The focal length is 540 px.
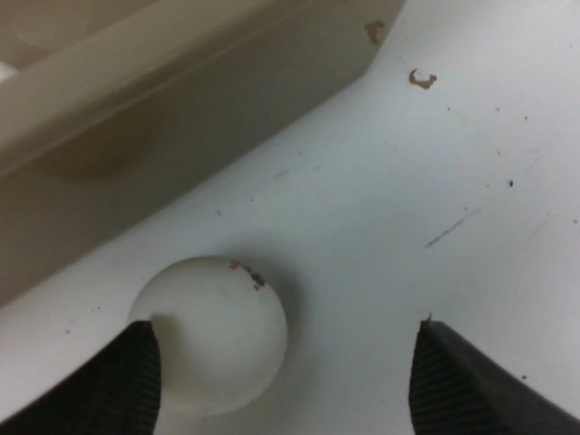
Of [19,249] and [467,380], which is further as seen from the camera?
[19,249]

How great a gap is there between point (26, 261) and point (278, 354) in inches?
2.72

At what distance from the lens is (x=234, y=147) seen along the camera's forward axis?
0.17 metres

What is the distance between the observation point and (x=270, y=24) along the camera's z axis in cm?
10.0

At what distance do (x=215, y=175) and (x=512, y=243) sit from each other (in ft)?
0.32

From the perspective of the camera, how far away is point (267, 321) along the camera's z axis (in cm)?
12.8

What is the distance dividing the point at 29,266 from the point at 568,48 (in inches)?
8.22

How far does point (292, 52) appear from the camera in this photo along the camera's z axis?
0.14 m

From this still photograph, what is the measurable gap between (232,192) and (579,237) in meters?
0.11

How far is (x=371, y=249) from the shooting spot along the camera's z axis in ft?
0.57

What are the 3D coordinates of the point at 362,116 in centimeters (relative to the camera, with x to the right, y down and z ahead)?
(2.6, -3.7, 20.0)

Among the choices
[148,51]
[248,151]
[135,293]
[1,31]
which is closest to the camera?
[148,51]

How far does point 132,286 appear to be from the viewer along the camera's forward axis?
0.17 m

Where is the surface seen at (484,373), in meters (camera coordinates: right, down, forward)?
(0.032, 0.026, 0.092)

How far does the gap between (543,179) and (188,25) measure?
14.1 centimetres

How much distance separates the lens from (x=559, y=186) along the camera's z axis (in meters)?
0.19

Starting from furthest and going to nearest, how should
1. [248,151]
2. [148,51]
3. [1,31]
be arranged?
[1,31], [248,151], [148,51]

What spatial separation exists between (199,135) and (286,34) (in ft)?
0.12

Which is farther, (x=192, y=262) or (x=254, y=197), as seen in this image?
(x=254, y=197)

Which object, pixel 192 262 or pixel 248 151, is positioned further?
pixel 248 151

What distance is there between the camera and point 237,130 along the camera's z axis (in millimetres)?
160

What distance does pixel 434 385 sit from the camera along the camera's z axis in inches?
4.12

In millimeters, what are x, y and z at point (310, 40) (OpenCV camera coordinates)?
(5, -44, 137)
